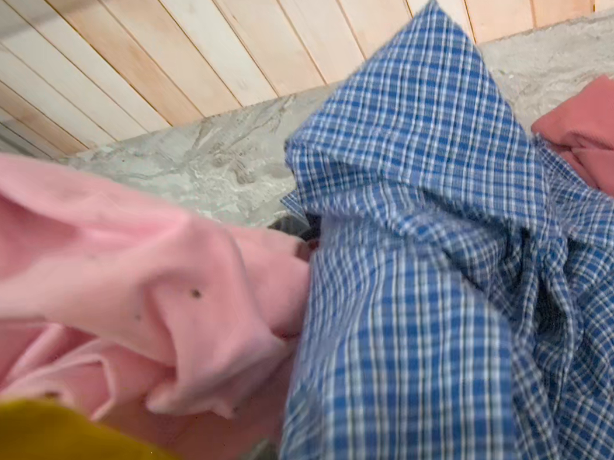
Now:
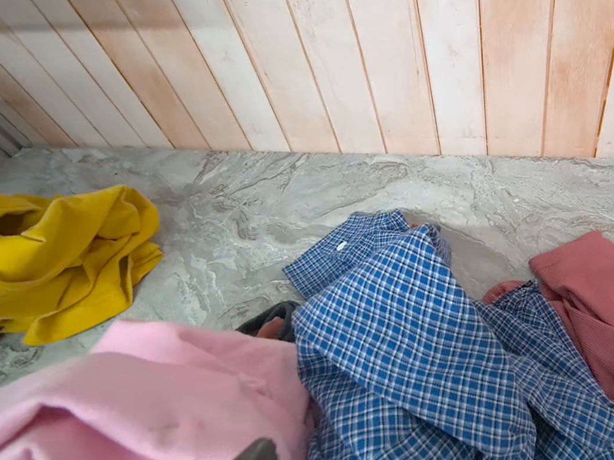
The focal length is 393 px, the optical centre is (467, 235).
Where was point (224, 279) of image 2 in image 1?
[230, 222]
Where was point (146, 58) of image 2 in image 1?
[120, 33]
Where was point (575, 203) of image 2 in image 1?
[576, 62]
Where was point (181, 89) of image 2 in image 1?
[161, 58]
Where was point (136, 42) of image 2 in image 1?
[106, 17]
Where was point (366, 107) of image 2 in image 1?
[339, 26]
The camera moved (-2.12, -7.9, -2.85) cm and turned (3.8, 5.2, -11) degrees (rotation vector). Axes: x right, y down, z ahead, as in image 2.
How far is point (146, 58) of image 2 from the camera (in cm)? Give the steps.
In image 1: (120, 33)
Lens distortion: small, but non-square pixels can throw off triangulation
Depth by eye ~ 50.1 cm
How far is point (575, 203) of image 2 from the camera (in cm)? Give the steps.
In image 1: (576, 62)
Lens distortion: small, but non-square pixels can throw off triangulation
Depth by eye ~ 42.5 cm
